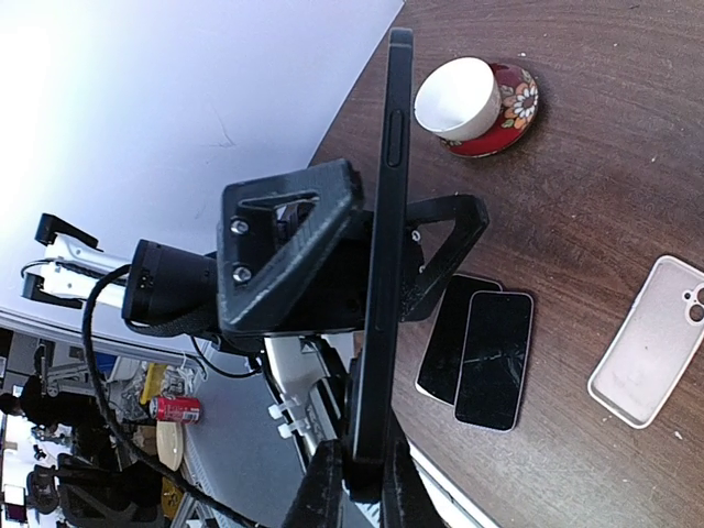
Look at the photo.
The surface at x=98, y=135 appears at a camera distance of 0.526 meters.
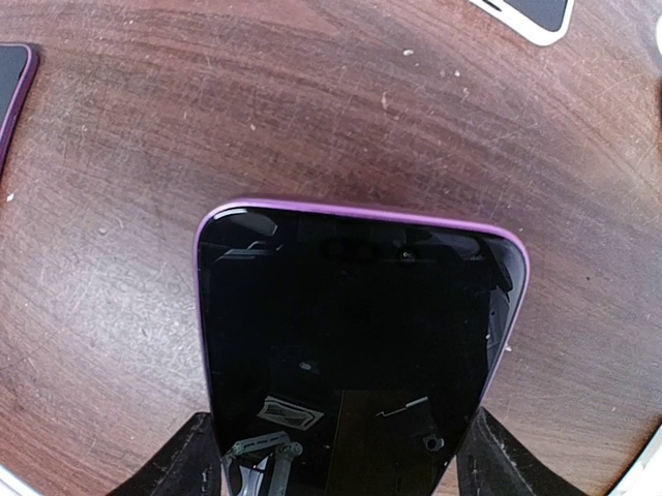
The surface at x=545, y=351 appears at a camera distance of 0.132 meters.
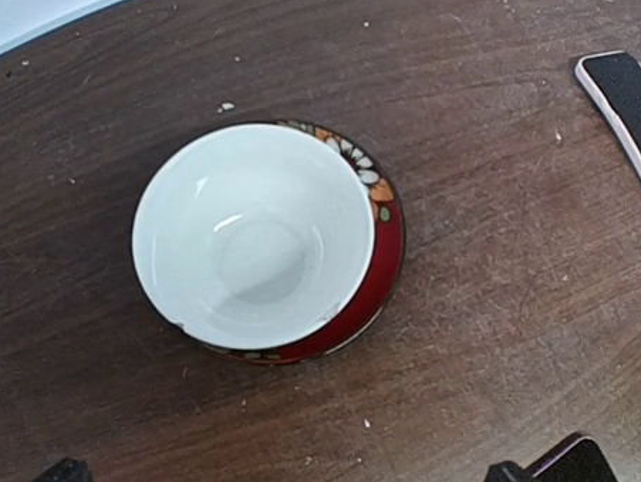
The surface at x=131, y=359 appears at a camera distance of 0.270 meters.
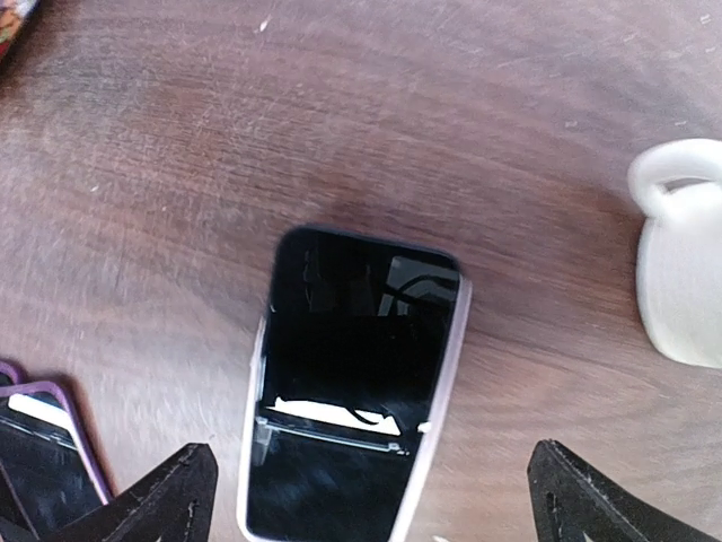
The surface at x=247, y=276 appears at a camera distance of 0.155 meters.
